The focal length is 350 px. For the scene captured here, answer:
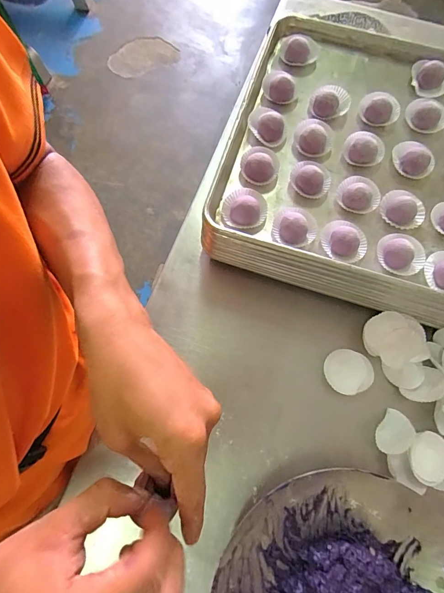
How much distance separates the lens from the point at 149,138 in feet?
5.40

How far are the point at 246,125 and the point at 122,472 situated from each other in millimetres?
519

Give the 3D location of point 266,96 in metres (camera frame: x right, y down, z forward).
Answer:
(0.068, -0.305, 0.538)

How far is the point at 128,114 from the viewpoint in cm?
166.7

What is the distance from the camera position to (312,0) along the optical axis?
737mm

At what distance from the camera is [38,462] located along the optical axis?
1.280ft

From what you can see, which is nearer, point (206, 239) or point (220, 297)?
point (206, 239)

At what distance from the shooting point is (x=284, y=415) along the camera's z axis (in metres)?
0.51

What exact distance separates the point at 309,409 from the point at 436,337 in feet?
0.70

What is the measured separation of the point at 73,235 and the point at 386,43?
23.26 inches

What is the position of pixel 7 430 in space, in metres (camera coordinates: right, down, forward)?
(-0.178, 0.111, 0.295)

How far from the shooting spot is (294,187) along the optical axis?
0.50 metres

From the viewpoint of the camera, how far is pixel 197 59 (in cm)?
171.0

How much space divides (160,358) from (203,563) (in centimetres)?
38.3

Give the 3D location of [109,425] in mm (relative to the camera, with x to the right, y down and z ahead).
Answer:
(-67, 76, 209)

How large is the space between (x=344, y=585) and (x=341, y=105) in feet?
2.06

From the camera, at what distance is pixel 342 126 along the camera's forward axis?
55.1cm

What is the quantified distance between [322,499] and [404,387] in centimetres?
19.5

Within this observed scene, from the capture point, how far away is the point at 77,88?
1.73 meters

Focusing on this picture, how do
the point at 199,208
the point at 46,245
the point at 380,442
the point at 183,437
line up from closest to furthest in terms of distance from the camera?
the point at 183,437, the point at 46,245, the point at 380,442, the point at 199,208

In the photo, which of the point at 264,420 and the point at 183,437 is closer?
the point at 183,437

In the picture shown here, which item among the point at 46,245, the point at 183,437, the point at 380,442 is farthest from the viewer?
the point at 380,442

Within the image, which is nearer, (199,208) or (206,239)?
(206,239)
